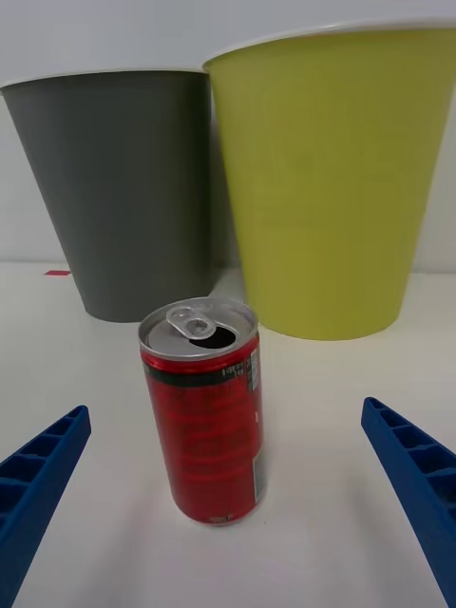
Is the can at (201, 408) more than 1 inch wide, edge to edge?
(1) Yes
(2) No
1
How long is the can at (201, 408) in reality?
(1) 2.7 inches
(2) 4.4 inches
2
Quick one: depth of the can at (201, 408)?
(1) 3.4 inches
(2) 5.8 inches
2
